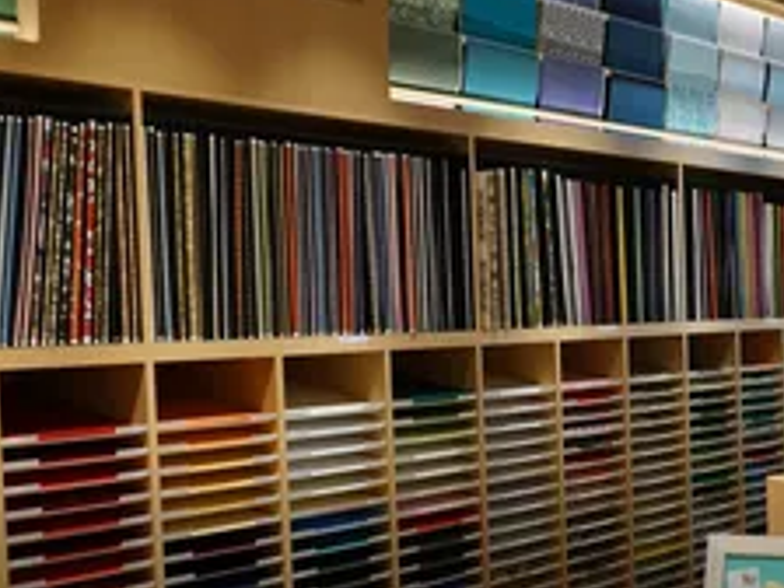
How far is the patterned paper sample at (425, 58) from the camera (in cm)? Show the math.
Opposite edges: (388, 58), (462, 58)
Actual span ≈ 20.8 cm
Span in pixels = 462 − 388 = 74 px
Focal length ≈ 1370 px
Depth = focal length × actual span ÷ span in pixels = 1370 × 20.8 ÷ 74 = 385.1 cm
